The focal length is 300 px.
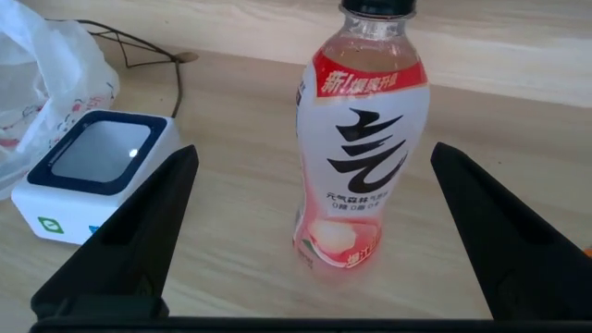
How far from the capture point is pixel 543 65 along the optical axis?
1.285 feet

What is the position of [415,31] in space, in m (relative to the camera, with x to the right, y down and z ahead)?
(0.168, -0.186, 0.418)

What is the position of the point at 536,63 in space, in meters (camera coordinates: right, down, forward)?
(0.317, -0.134, 0.392)

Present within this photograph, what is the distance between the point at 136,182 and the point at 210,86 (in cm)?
27.3

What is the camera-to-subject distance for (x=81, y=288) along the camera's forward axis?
6.4cm

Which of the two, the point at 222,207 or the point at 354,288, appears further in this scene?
the point at 222,207

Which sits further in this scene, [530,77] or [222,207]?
[530,77]

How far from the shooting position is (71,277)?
0.067 meters

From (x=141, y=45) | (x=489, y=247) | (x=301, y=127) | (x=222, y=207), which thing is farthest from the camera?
(x=141, y=45)

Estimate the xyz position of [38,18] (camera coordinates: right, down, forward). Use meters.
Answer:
(-0.306, -0.176, 0.360)

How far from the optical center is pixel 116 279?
0.220ft

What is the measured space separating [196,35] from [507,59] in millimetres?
500

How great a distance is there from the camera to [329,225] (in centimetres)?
18.5

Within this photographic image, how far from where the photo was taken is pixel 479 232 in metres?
0.093

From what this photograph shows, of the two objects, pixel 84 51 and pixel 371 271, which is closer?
pixel 371 271

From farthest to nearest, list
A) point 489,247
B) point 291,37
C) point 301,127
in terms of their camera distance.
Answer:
point 291,37
point 301,127
point 489,247

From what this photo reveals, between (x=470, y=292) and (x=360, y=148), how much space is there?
187mm

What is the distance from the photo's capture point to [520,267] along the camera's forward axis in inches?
3.02

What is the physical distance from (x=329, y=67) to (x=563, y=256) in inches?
3.68

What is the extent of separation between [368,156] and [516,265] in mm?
70

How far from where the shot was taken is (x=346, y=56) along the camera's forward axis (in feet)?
0.387

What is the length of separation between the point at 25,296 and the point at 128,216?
24.0 centimetres

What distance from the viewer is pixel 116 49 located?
0.572 m
